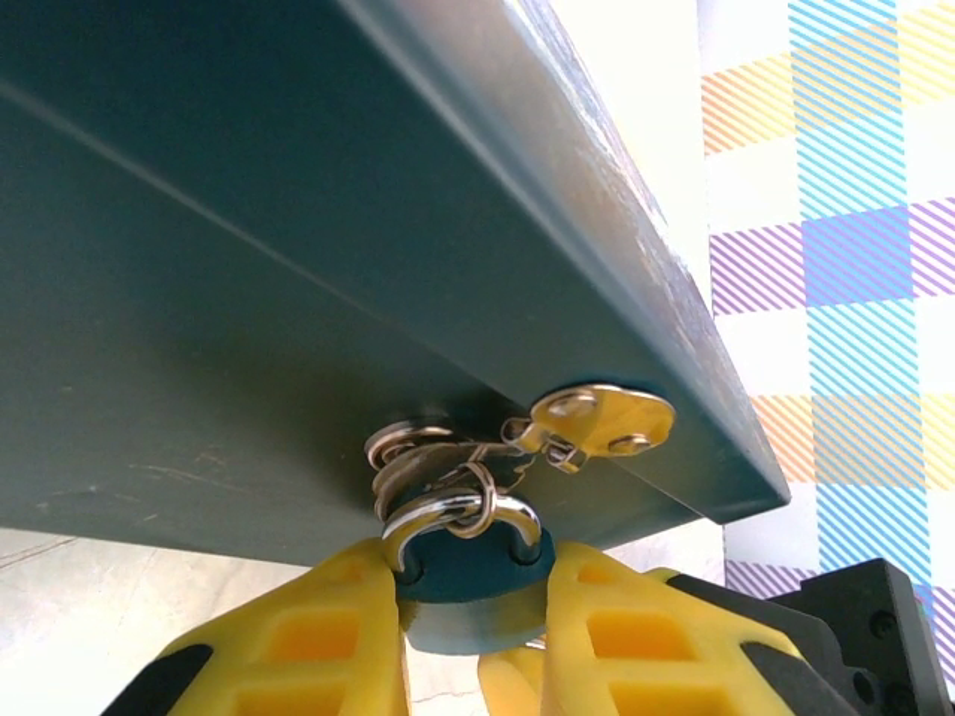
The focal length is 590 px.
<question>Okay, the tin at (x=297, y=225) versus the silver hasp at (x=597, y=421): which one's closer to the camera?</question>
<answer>The tin is nearer the lens.</answer>
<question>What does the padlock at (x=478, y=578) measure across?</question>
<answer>2.3 cm</answer>
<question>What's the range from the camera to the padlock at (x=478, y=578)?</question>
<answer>It's roughly 8.1 cm from the lens.</answer>
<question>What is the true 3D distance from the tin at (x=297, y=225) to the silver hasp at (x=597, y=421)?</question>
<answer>roughly 3.8 cm</answer>
